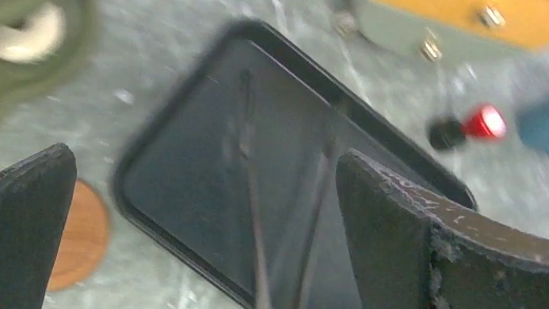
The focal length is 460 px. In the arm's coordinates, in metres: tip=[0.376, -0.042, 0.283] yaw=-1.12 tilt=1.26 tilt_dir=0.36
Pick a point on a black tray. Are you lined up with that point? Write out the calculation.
Black tray: at (178, 197)
Going straight down, the gripper lands at: (120, 225)
Offset right in the picture ≈ 0.050 m
Offset up in the picture ≈ 0.027 m
Picture right, in the arm's axes = (cos(yaw), sin(yaw)) = (cos(-1.12), sin(-1.12)) = (0.436, -0.900)
Picture up, in the arm's axes = (-sin(yaw), cos(yaw)) = (0.900, 0.436)
Move = offset right · picture right + offset up · picture up = 0.050 · (0.436, -0.900) + 0.027 · (0.900, 0.436) = (0.046, -0.033) m
Goal = tip + move = (0.376, -0.042) + (0.046, -0.033) = (0.422, -0.075) m
Length of the move = √(0.046² + (-0.033)²) = 0.057 m
Lined up (within 0.02 m)? 0.057 ≥ 0.02, so no
